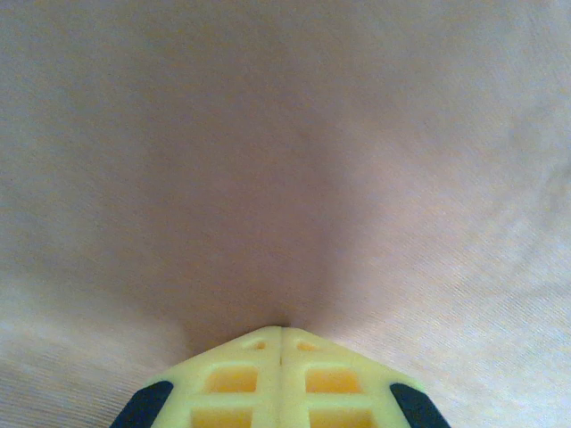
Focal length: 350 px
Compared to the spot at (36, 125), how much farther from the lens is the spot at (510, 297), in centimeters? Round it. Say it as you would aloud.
Three centimetres.
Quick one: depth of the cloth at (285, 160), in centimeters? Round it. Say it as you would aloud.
Nine centimetres.
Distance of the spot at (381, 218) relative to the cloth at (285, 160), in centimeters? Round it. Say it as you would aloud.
Three centimetres.
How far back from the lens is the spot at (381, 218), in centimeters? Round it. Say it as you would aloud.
Ten centimetres.
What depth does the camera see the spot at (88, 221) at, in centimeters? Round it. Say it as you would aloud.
Nine centimetres.
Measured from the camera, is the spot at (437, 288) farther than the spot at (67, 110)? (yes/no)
Yes.
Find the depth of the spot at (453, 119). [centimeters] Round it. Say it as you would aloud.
Ten centimetres.
